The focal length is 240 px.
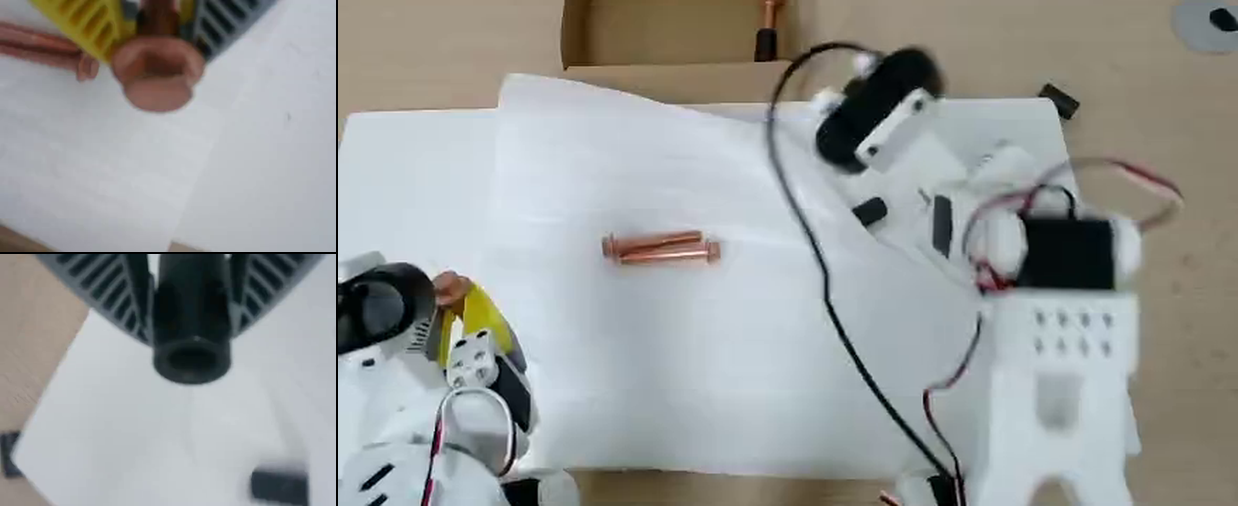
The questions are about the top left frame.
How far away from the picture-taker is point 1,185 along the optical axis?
0.626 ft
